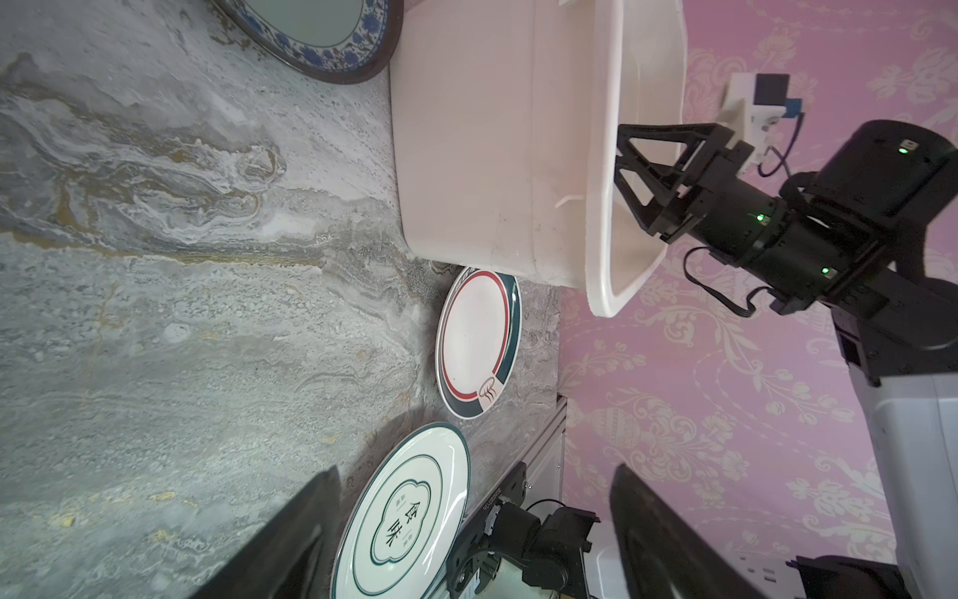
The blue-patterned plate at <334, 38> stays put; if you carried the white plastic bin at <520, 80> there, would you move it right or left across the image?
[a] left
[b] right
a
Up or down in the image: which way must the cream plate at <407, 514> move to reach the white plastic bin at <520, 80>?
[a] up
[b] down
a
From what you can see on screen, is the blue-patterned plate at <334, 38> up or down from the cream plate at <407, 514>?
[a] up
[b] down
a
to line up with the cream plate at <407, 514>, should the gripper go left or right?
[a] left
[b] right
a
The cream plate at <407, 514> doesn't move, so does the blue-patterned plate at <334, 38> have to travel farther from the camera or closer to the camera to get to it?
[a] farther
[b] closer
a
